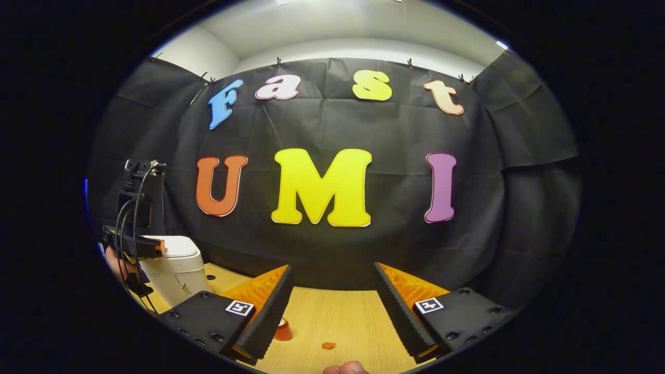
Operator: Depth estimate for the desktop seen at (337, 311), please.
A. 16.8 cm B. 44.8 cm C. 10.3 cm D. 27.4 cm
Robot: B. 44.8 cm
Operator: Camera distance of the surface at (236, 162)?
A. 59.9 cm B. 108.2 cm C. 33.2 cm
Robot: A. 59.9 cm
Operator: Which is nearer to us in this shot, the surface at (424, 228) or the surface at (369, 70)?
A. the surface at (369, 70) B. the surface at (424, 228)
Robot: B. the surface at (424, 228)
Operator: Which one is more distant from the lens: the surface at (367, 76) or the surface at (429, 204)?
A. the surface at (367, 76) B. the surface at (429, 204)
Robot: A. the surface at (367, 76)
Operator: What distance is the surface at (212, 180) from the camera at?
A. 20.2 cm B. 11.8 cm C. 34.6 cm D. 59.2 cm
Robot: D. 59.2 cm
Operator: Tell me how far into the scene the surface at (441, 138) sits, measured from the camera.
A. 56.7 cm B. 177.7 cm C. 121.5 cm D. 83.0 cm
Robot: A. 56.7 cm
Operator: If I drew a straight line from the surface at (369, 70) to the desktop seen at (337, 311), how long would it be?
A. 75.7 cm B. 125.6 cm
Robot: B. 125.6 cm
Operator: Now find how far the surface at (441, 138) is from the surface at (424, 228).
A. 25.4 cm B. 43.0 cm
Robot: B. 43.0 cm
